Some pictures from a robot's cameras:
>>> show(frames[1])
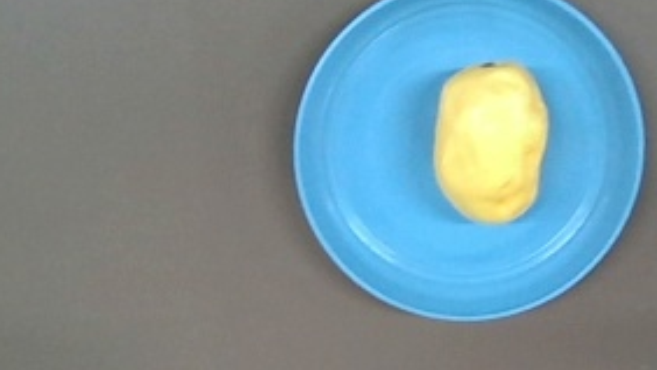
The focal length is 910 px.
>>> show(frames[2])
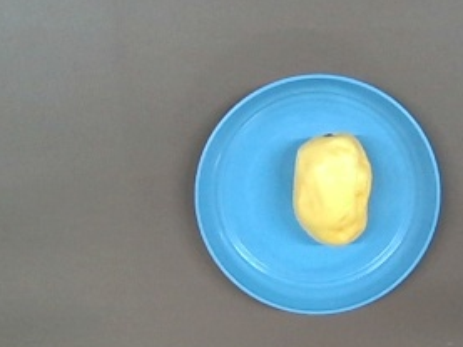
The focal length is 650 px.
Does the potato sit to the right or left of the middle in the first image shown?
right

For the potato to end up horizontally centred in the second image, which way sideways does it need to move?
left

